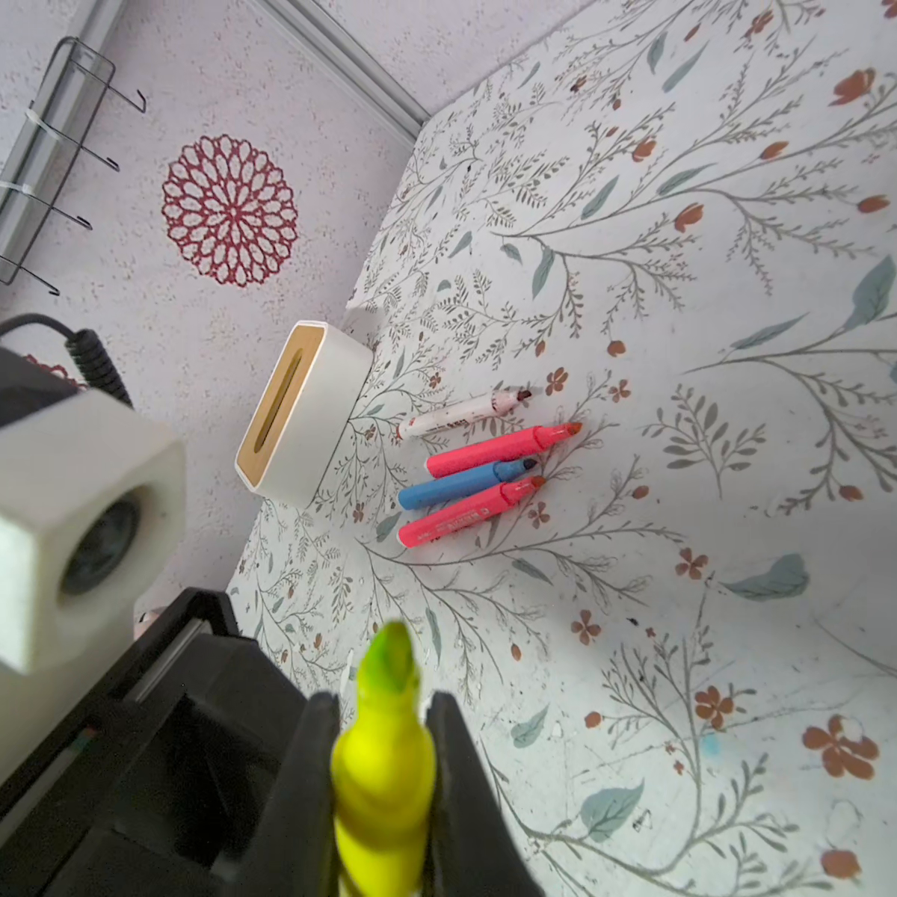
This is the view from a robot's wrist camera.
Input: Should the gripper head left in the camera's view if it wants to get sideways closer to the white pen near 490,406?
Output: no
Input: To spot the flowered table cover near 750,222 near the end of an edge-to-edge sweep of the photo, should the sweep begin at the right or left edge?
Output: left
